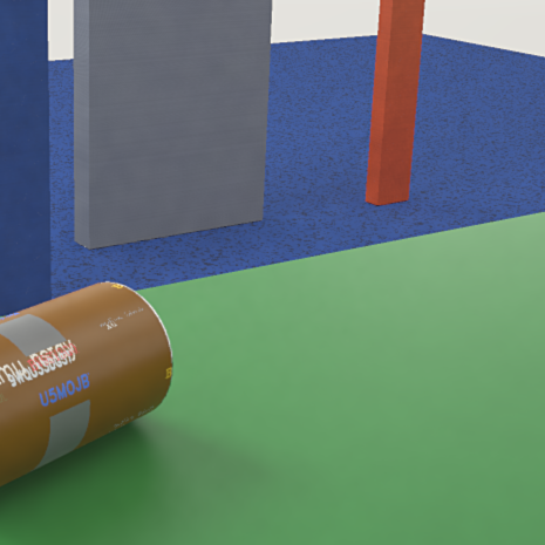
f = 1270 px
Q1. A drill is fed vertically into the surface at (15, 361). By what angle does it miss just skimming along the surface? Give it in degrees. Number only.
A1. 53

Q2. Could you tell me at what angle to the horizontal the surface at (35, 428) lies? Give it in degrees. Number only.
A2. 88

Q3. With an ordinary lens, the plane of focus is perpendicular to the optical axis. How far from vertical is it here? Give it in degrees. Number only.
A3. 19

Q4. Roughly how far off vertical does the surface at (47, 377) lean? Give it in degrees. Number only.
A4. 33

